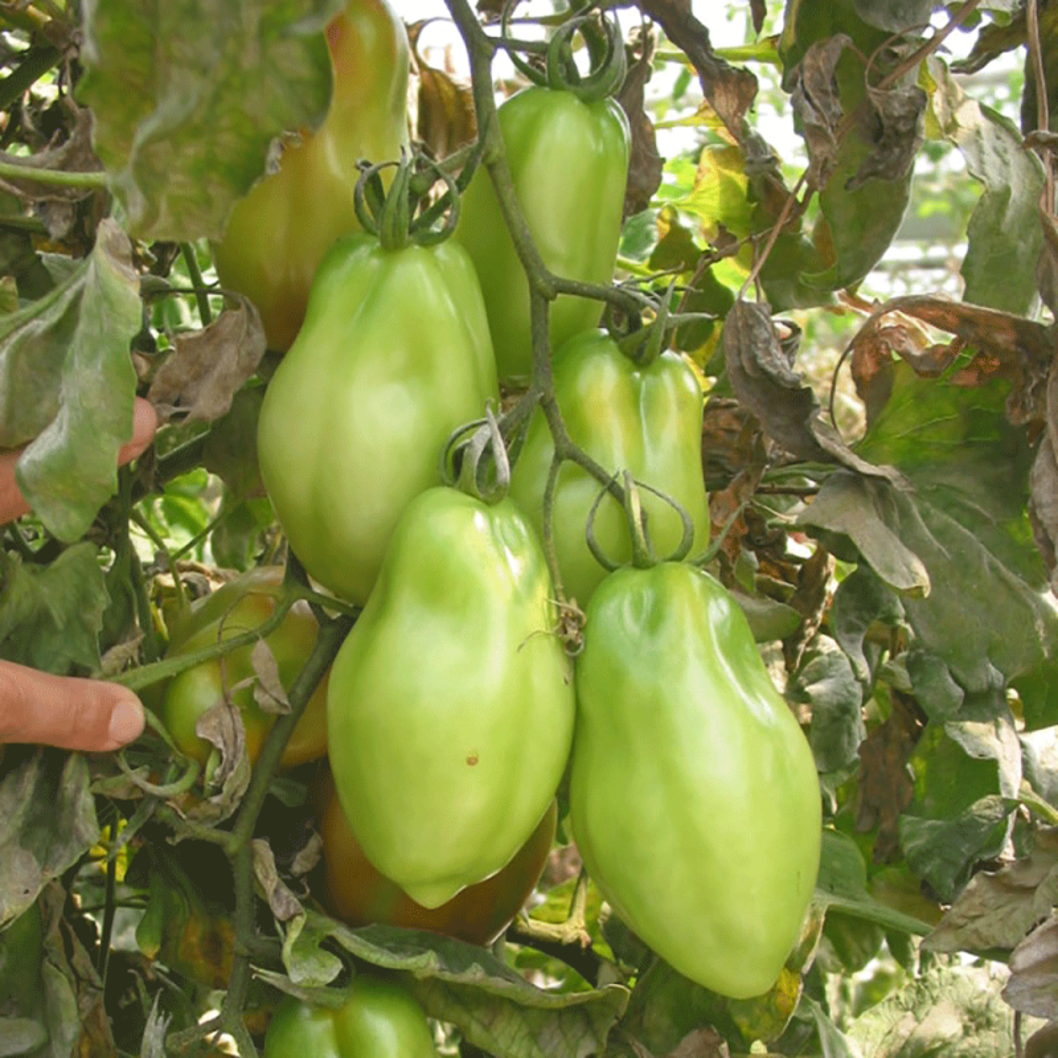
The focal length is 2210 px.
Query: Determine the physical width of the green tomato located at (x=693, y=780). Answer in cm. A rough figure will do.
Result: About 5 centimetres, judging by the image.
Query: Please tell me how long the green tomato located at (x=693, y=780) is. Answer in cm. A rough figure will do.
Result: 9 centimetres.
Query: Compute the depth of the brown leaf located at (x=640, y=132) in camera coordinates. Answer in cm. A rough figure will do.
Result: About 59 centimetres.
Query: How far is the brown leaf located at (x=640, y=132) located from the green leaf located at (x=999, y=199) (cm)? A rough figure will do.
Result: Approximately 10 centimetres.
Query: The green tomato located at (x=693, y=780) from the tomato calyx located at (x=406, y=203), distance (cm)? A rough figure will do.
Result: Straight line: 14 centimetres.
